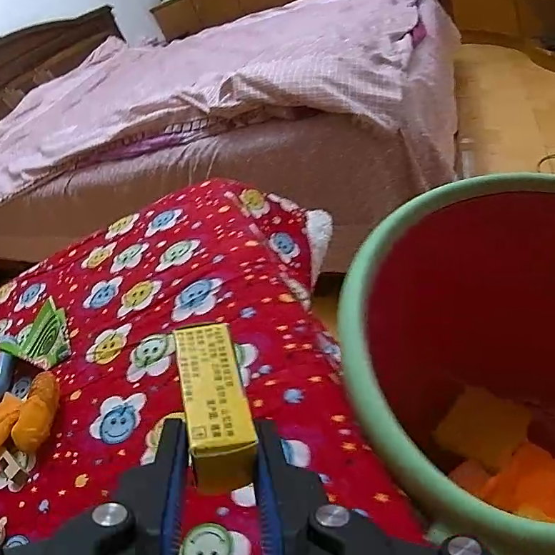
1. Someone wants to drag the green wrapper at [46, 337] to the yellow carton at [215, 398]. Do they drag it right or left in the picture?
right
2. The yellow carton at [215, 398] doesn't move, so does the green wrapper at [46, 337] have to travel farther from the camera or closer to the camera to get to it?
closer
